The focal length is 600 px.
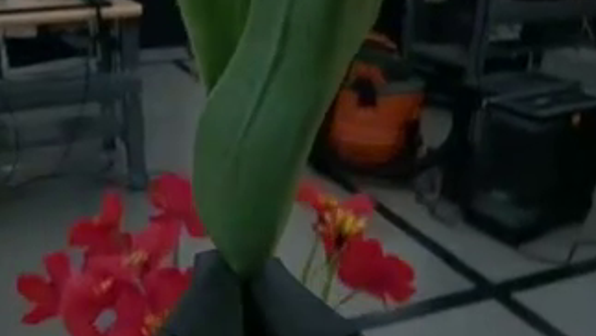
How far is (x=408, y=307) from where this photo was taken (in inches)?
82.53

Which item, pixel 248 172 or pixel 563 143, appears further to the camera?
pixel 563 143

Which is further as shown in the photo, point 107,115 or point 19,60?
point 107,115

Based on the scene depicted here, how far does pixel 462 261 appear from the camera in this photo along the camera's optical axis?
2402 mm

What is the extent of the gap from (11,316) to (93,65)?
1273 mm

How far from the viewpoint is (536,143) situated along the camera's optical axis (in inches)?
95.79

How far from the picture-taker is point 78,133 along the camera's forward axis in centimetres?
299.4

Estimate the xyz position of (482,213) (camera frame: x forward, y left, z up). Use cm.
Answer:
(261.2, -74.0, -18.9)

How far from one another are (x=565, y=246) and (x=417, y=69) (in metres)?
1.158

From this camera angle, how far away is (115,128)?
2.944m

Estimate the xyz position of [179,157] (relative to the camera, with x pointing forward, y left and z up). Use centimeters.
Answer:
(314.4, 63.8, 5.4)

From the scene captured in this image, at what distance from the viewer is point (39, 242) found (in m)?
2.303

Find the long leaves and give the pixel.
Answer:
[288, 50]

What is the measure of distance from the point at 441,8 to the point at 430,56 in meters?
0.357

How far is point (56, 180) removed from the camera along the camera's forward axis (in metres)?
2.855

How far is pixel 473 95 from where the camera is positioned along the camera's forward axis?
266.9 centimetres

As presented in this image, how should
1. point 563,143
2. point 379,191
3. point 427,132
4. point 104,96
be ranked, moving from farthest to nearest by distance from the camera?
point 427,132 > point 379,191 > point 104,96 > point 563,143

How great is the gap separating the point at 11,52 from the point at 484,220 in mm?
2220
